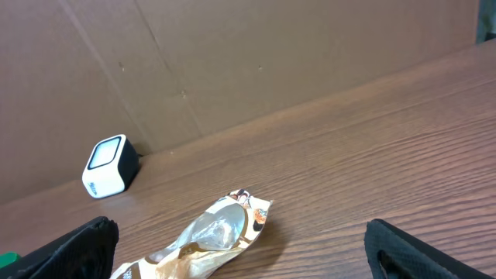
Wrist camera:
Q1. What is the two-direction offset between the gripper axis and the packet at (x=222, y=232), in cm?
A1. Move the gripper 2.6 cm left and 13.4 cm down.

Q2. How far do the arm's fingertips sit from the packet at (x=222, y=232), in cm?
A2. Something like 19.0 cm.

